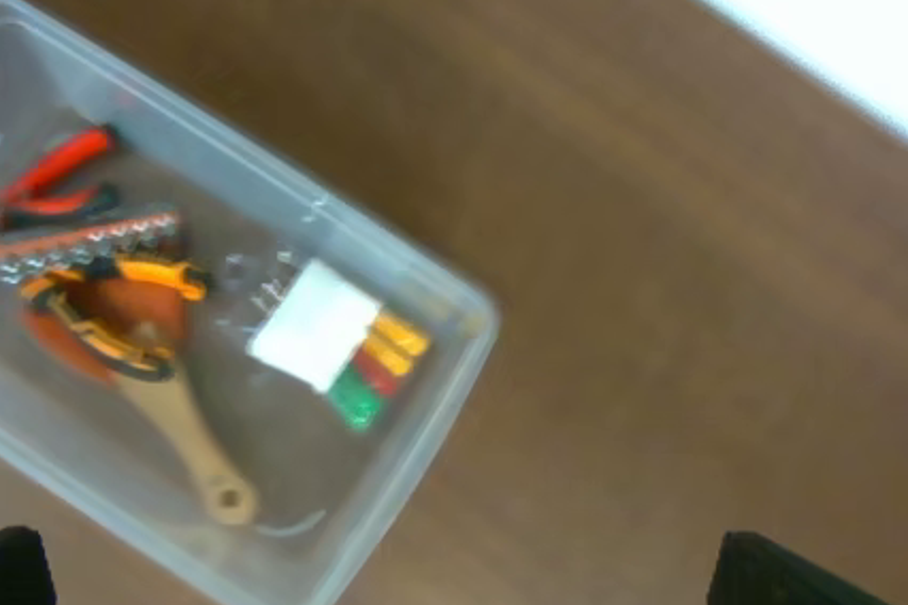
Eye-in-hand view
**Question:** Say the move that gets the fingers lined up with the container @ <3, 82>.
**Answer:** You'd go 21.4 cm to the left and 2.7 cm up.

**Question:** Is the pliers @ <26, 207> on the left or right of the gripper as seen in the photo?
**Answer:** Confirmed: left.

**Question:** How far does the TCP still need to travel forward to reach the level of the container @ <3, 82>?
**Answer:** Something like 33.9 cm.

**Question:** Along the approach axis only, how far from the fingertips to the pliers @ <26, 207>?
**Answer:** Approximately 32.6 cm.

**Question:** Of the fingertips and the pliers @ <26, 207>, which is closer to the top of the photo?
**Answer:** The pliers @ <26, 207> is closer to the top edge than the fingertips.

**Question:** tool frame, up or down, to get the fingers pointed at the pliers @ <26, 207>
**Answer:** In the gripper's own frame, the vertical direction toward the pliers @ <26, 207> is down.

